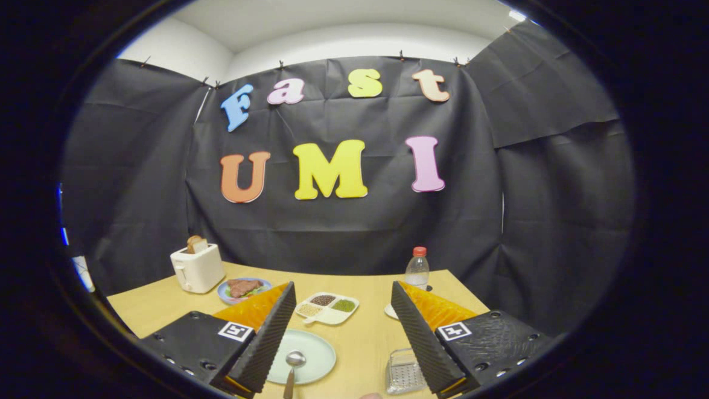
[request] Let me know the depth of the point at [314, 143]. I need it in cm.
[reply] 90.0 centimeters
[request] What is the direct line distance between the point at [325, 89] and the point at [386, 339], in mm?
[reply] 1225 millimeters
